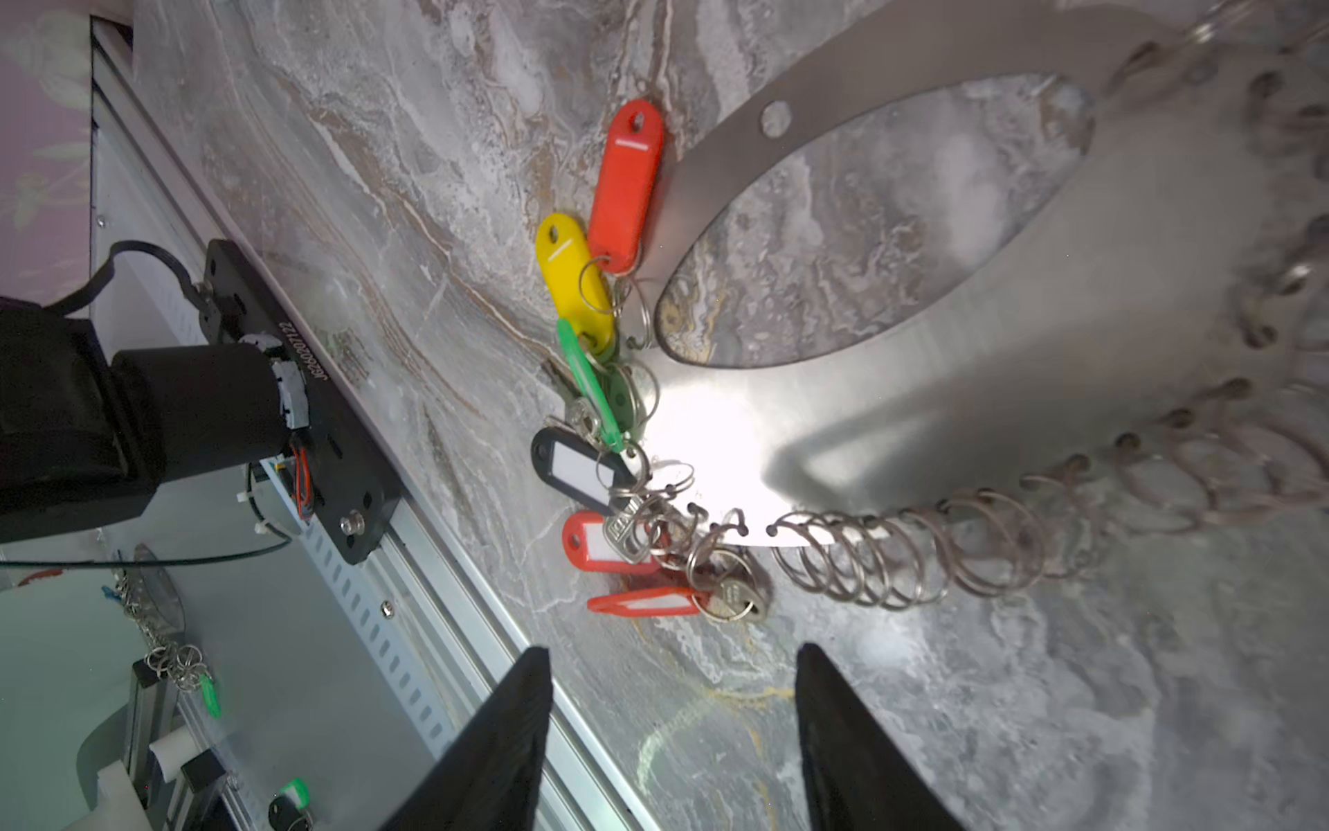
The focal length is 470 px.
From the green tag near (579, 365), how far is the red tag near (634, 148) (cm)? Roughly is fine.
Just about 7 centimetres.
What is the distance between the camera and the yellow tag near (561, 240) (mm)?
Somewhere near 165 millimetres.
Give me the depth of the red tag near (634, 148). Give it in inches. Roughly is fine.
Its depth is about 6 inches.
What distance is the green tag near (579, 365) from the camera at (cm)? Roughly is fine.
The depth is 16 centimetres.
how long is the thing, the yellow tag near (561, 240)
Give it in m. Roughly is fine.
About 0.05 metres.
